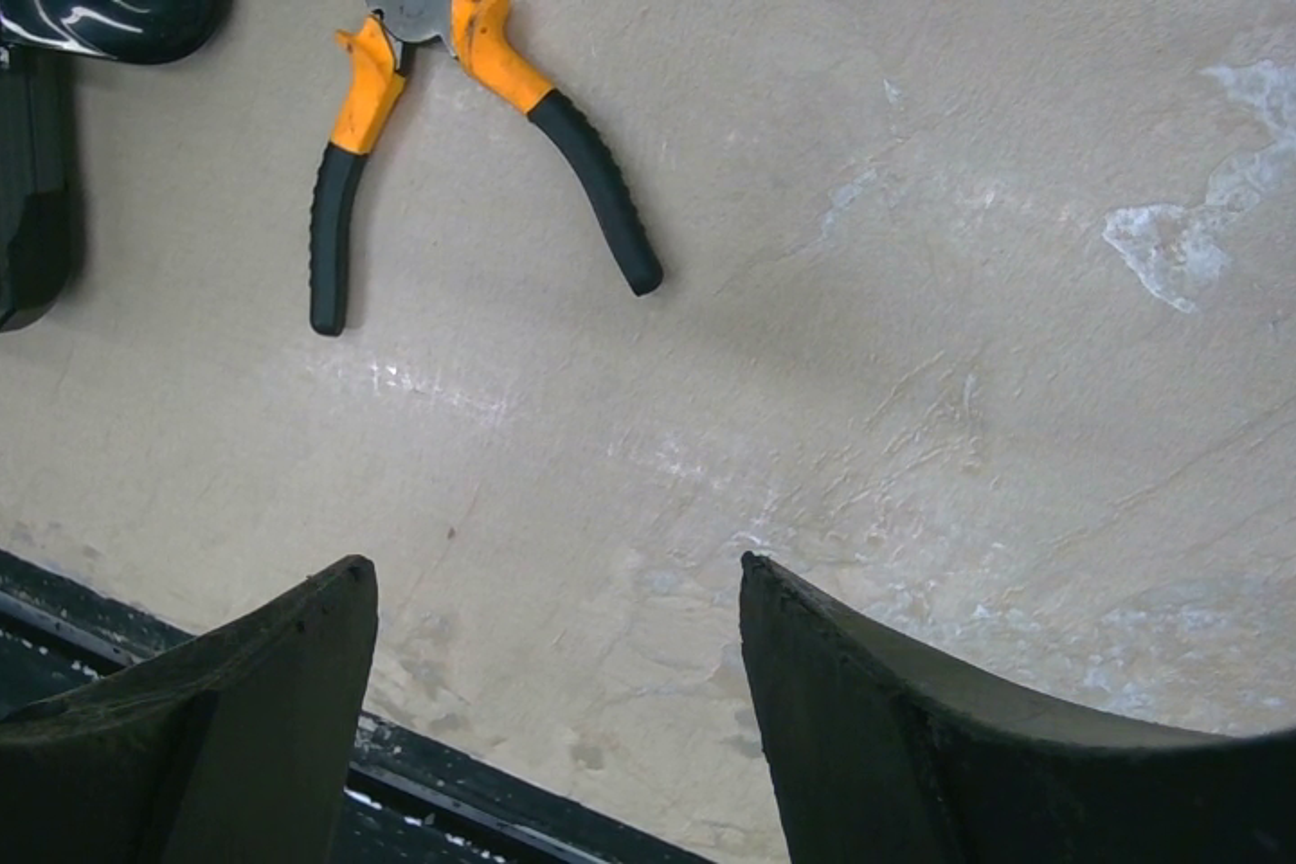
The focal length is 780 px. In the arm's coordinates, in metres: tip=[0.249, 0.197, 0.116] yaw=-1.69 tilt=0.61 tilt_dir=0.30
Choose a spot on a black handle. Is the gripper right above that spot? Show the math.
Black handle: at (558, 117)
Going straight down, the gripper lands at: (650, 441)
Error right in the picture ≈ -0.024 m
Error up in the picture ≈ 0.094 m
Picture right, in the arm's axes = (cos(yaw), sin(yaw)) = (cos(-1.69), sin(-1.69)) = (-0.119, -0.993)
Picture up, in the arm's axes = (-sin(yaw), cos(yaw)) = (0.993, -0.119)
Move = error right × picture right + error up × picture up = -0.024 × (-0.119, -0.993) + 0.094 × (0.993, -0.119) = (0.096, 0.013) m
New position = tip + move = (0.249, 0.197) + (0.096, 0.013) = (0.345, 0.210) m
Length of the move = √(0.096² + 0.013²) = 0.097 m
Lined up (within 0.02 m)? 0.097 ≥ 0.02, so no
